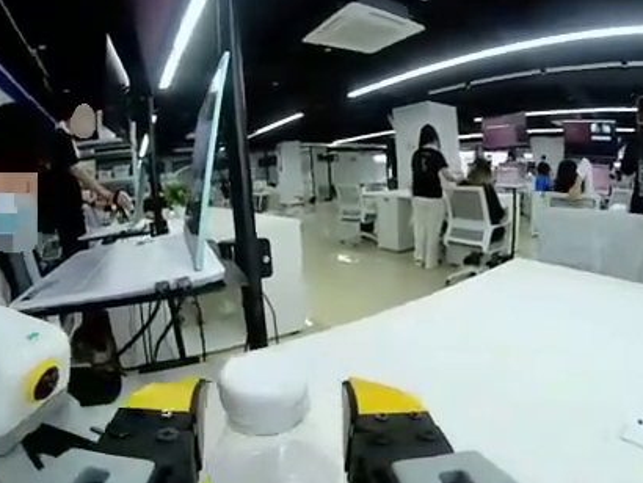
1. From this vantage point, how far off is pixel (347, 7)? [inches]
89.6 in.
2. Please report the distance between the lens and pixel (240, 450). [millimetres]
It's about 101 mm away.
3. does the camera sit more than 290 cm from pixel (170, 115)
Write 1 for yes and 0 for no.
1
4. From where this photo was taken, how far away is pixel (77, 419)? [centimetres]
That's 14.1 cm.
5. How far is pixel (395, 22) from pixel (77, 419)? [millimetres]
Looks like 3306 mm.
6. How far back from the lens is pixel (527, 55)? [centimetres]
Around 325.1 cm.
